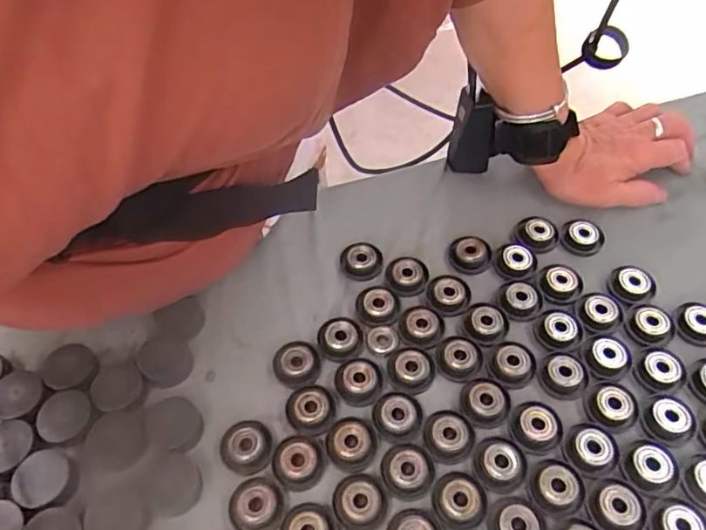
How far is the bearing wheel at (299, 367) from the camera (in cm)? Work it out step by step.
Endpoints: (272, 364), (321, 364)
Actual size: about 3.3 cm
Apparent size = 321 - 272 = 49 px
Focal length: about 570 px
Distance from the camera = focal length * actual size / apparent size = 570 * 3.3 / 49 = 38.4 cm
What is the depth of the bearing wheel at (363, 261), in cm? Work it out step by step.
Endpoints: (339, 261), (383, 261)
Actual size: about 3.3 cm
Apparent size = 383 - 339 = 44 px
Distance from the camera = focal length * actual size / apparent size = 570 * 3.3 / 44 = 42.8 cm
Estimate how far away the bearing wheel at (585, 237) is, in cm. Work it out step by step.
Endpoints: (560, 237), (604, 237)
Actual size: about 3.3 cm
Apparent size = 604 - 560 = 44 px
Distance from the camera = focal length * actual size / apparent size = 570 * 3.3 / 44 = 42.8 cm
